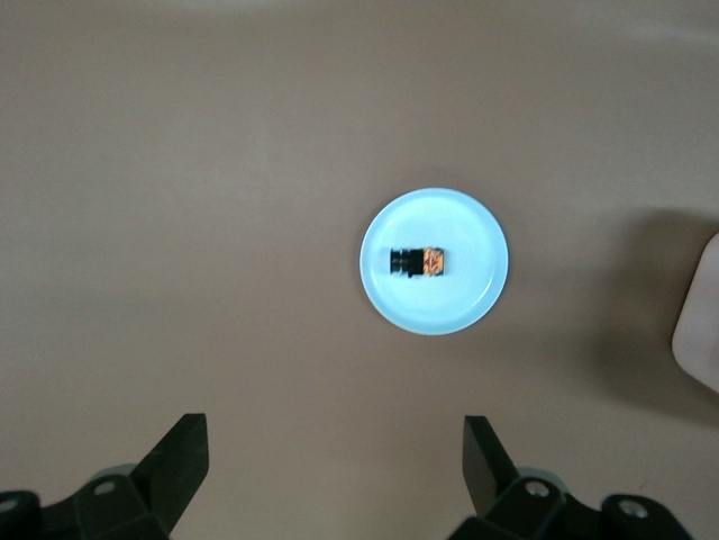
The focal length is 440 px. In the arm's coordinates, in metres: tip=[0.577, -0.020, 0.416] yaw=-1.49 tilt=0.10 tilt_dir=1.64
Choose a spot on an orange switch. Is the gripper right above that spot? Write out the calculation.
Orange switch: pixel (416, 260)
Going straight down, the gripper lands at: (387, 294)
Gap right in the picture: about 0.037 m
Gap up in the picture: about 0.045 m
Picture right, in the arm's axes = (cos(yaw), sin(yaw)) = (cos(-1.49), sin(-1.49)) = (0.081, -0.997)
Picture up, in the arm's axes = (-sin(yaw), cos(yaw)) = (0.997, 0.081)
Move = gap right * picture right + gap up * picture up = 0.037 * (0.081, -0.997) + 0.045 * (0.997, 0.081) = (0.048, -0.033) m
New position = tip + move = (0.577, -0.020) + (0.048, -0.033) = (0.625, -0.053) m
Length of the move = sqrt(0.048^2 + (-0.033)^2) = 0.058 m
Lined up (within 0.02 m)? 0.058 >= 0.02, so no
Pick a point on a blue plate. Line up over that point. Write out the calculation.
Blue plate: pixel (449, 309)
Going straight down, the gripper lands at: (387, 294)
Gap right in the picture: about 0.081 m
Gap up in the picture: about -0.021 m
Picture right, in the arm's axes = (cos(yaw), sin(yaw)) = (cos(-1.49), sin(-1.49)) = (0.081, -0.997)
Picture up, in the arm's axes = (-sin(yaw), cos(yaw)) = (0.997, 0.081)
Move = gap right * picture right + gap up * picture up = 0.081 * (0.081, -0.997) + (-0.021) * (0.997, 0.081) = (-0.014, -0.082) m
New position = tip + move = (0.577, -0.020) + (-0.014, -0.082) = (0.563, -0.102) m
Length of the move = sqrt((-0.014)^2 + (-0.082)^2) = 0.083 m
Already lined up (within 0.02 m)? 0.083 >= 0.02, so no
